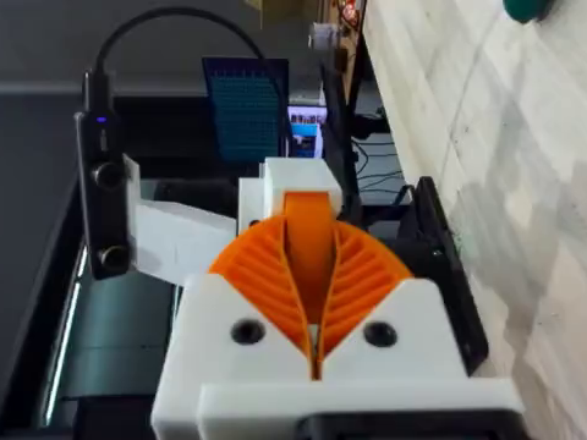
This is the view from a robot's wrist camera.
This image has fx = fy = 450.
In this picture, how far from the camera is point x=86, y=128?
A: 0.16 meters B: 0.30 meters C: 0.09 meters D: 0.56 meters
B
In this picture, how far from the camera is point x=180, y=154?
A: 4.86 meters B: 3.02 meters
B
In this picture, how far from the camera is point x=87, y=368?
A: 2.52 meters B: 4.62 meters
A
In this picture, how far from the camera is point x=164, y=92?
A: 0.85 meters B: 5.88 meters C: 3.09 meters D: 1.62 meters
C
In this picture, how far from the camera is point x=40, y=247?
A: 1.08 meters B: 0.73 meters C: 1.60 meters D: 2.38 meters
D
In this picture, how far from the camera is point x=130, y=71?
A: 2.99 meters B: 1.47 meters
A
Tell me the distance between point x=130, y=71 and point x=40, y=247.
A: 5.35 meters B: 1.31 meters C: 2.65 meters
B
